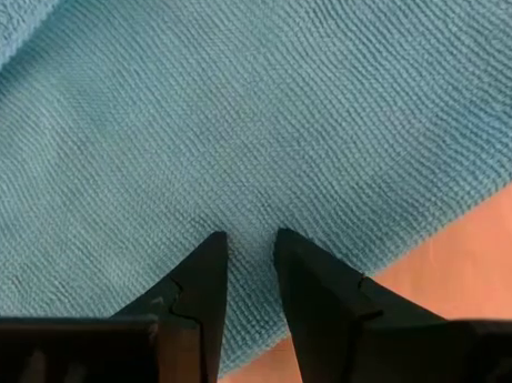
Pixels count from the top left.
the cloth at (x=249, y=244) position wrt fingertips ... Left 0.1 cm / up 0.5 cm / back 0.5 cm
